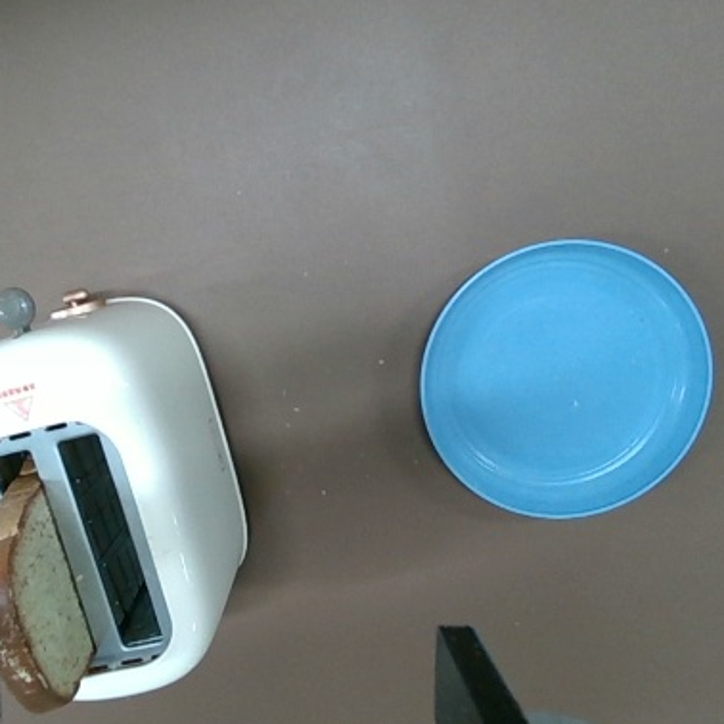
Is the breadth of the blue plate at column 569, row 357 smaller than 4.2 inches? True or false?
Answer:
False
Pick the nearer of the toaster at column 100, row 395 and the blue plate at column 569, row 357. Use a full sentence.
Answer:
Between the blue plate at column 569, row 357 and the toaster at column 100, row 395, the nearer to the camera turns out to be the toaster.
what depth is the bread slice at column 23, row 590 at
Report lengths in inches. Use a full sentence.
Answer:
The depth at the bread slice at column 23, row 590 is 14.5 inches.
